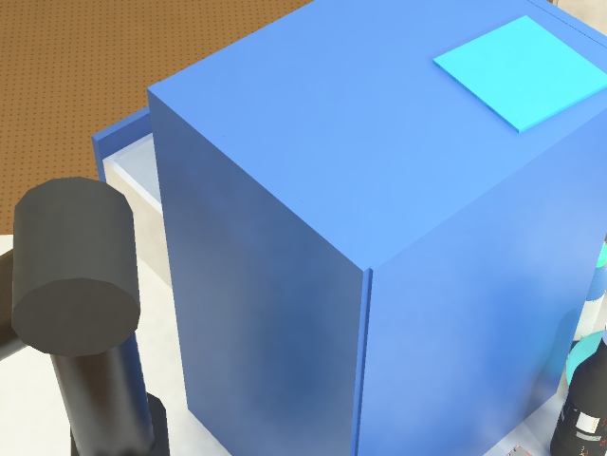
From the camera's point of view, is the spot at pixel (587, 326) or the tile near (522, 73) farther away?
spot at pixel (587, 326)
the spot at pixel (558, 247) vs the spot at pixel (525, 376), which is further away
spot at pixel (525, 376)
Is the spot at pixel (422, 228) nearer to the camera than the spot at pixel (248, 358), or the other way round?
spot at pixel (422, 228)
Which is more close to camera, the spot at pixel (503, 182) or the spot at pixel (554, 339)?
spot at pixel (503, 182)
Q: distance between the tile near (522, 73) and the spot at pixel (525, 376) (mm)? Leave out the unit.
388
